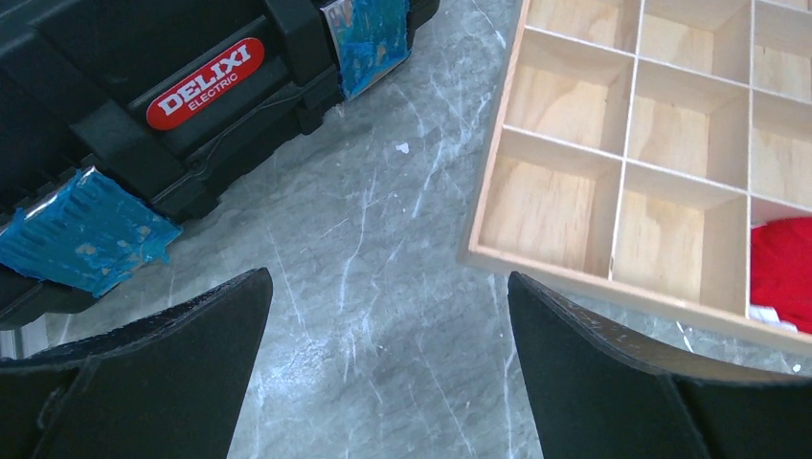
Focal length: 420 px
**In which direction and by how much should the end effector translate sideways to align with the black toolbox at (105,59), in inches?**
Left by 5.2in

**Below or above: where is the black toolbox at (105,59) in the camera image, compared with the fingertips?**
Above

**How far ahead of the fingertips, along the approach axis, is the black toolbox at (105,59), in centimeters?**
9.9cm

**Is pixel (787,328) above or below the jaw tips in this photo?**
Below

